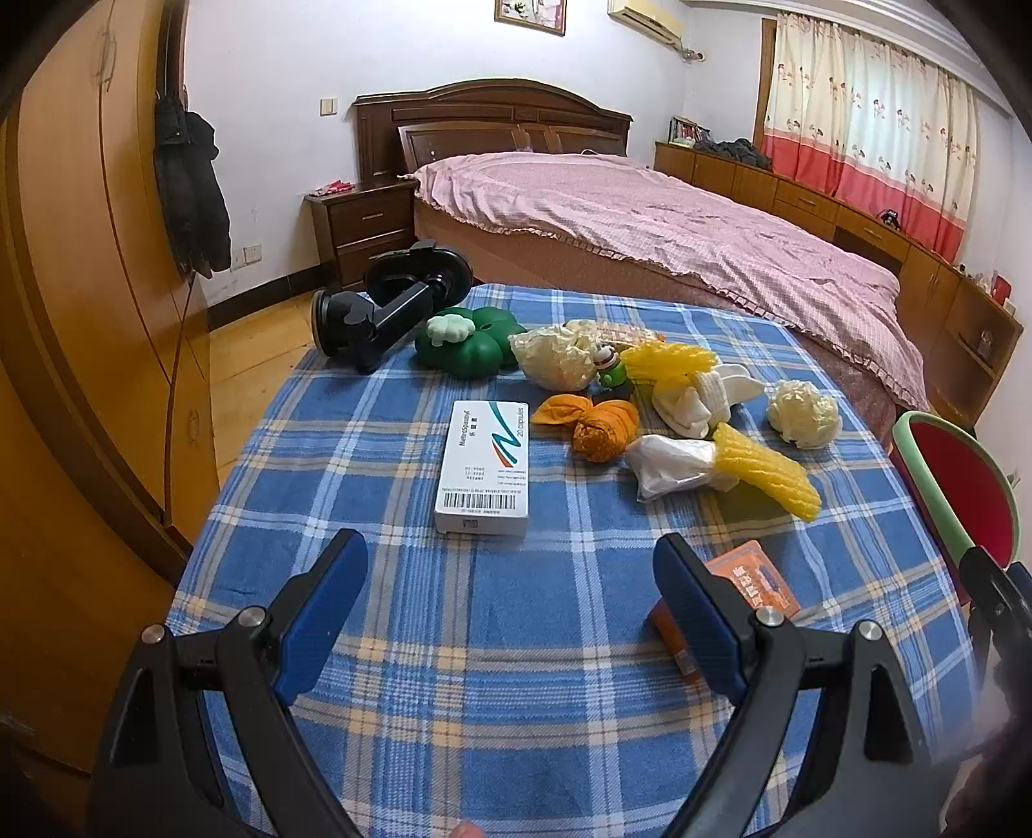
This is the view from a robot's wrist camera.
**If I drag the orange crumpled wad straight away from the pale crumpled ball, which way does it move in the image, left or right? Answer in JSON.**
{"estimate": "left"}

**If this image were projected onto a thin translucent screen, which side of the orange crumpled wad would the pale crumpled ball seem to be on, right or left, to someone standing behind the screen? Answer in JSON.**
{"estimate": "left"}

